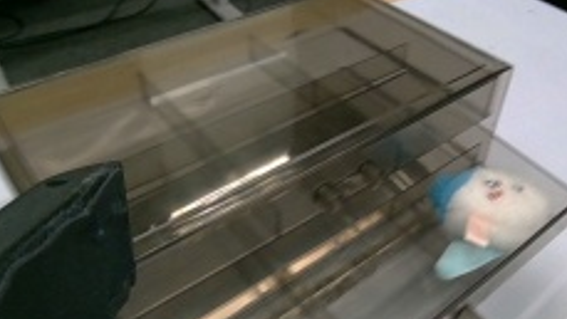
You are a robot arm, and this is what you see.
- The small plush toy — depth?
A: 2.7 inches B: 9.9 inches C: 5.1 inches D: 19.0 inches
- B
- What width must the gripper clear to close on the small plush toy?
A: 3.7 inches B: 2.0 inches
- B
